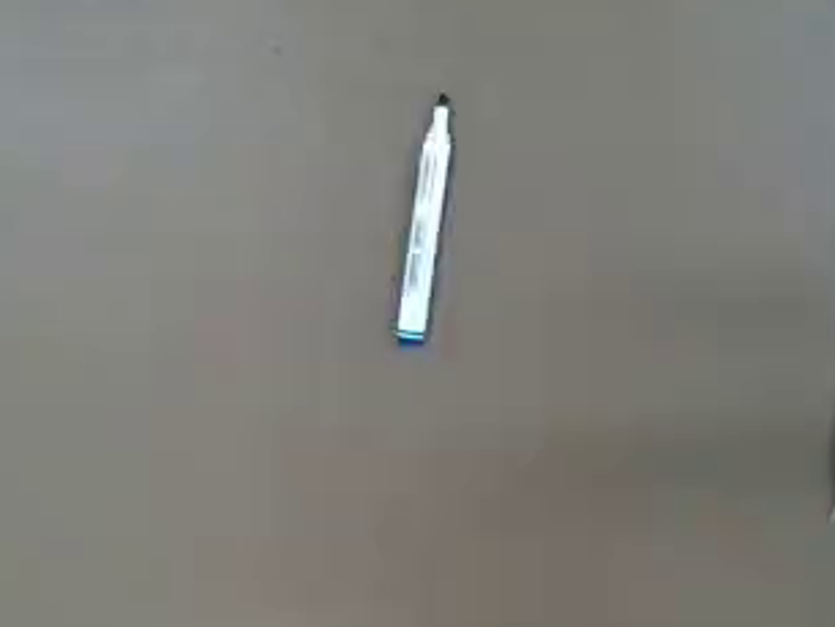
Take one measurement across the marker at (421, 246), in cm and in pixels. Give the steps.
Physical span ≈ 13.5 cm
Edge pixels: (409, 345), (441, 99)
Span in pixels = √((441 − 409)² + (345 − 99)²) = 248 px
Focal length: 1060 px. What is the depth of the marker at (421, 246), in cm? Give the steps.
Depth = focal length × physical span ÷ span in pixels = 1060 × 13.5 ÷ 248 = 57.7 cm
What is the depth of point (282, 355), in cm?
60.4
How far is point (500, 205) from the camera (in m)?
0.587
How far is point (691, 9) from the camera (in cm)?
56.6
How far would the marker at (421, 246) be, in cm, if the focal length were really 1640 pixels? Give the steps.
Depth = focal length × physical span ÷ span in pixels = 1640 × 13.5 ÷ 248 = 89.3 cm
